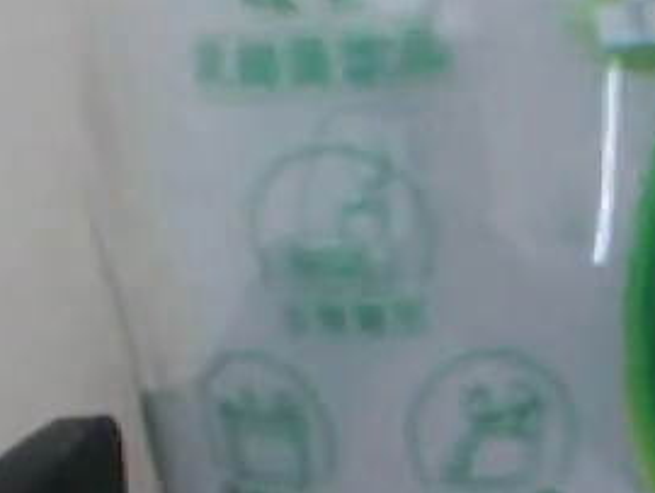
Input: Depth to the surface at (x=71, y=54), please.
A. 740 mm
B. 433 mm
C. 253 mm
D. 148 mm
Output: D.
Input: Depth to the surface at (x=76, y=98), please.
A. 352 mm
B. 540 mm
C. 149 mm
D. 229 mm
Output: C.
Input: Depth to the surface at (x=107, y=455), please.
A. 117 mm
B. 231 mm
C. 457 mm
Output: A.
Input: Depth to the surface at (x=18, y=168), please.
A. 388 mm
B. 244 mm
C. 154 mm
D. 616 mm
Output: C.
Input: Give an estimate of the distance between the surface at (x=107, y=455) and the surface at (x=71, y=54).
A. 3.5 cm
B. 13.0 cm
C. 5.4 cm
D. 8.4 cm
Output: C.
